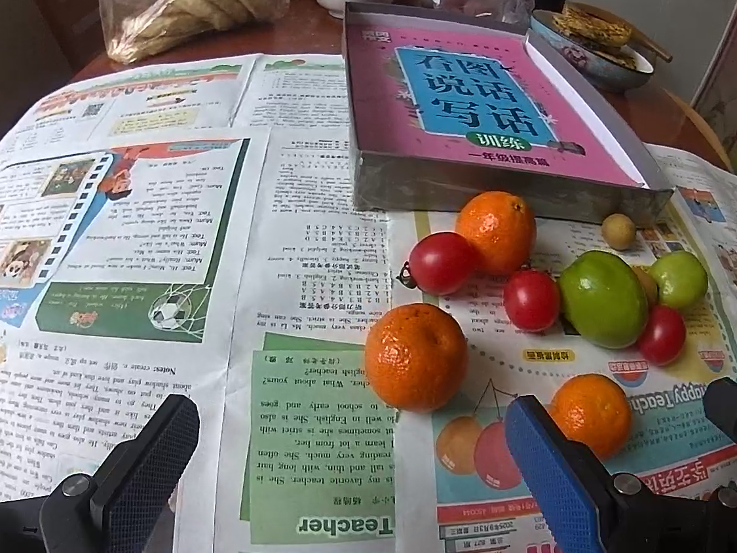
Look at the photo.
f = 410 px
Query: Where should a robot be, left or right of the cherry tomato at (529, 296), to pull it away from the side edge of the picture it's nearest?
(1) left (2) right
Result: 1
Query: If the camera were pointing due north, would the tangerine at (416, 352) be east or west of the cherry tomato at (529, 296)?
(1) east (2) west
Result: 2
